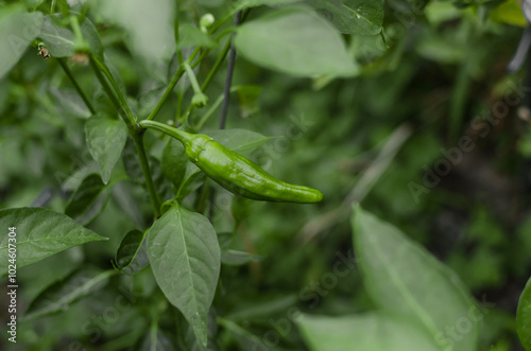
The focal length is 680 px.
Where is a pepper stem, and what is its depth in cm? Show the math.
Location: (168, 130)
Edges: (140, 121), (191, 139)
Apparent span = sqrt((191 - 140)^2 + (139 - 121)^2) = 54 px
True span: about 2.8 cm
Distance from the camera = focal length * true span / apparent span = 680 * 2.8 / 54 = 35.3 cm
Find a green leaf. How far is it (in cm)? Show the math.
Location: (186, 263)
Edges: (174, 204), (203, 345)
Apparent span = sqrt((203 - 174)^2 + (345 - 204)^2) = 144 px
True span: about 7.2 cm
Distance from the camera = focal length * true span / apparent span = 680 * 7.2 / 144 = 34.0 cm
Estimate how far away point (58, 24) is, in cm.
34.5
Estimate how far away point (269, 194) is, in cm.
34.9
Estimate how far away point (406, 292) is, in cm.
34.4
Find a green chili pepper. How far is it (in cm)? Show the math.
Location: (235, 169)
Edges: (141, 122), (320, 200)
Apparent span = sqrt((320 - 141)^2 + (200 - 122)^2) = 195 px
True span: about 9.9 cm
Distance from the camera = focal length * true span / apparent span = 680 * 9.9 / 195 = 34.5 cm
